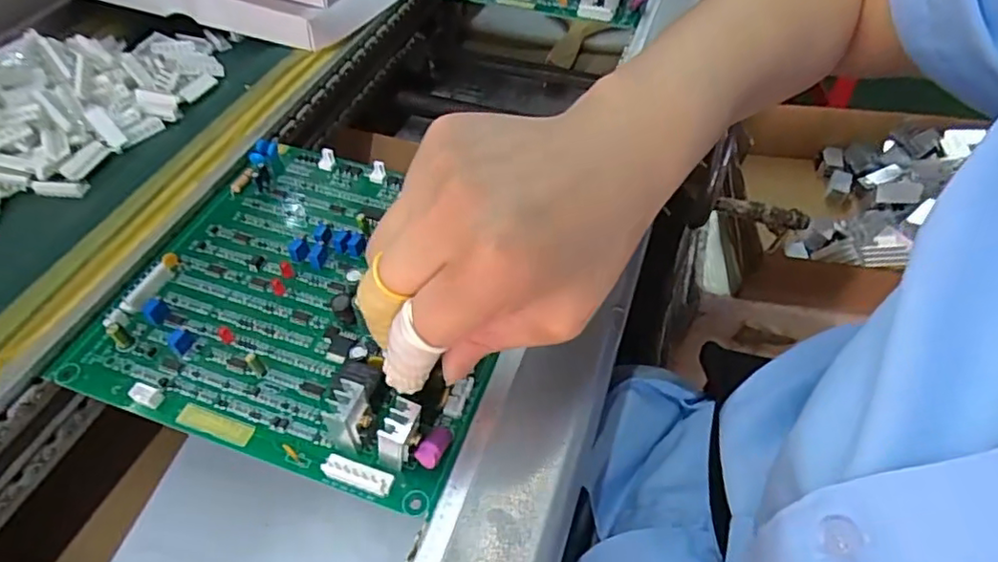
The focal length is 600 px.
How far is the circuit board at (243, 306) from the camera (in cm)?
29.2
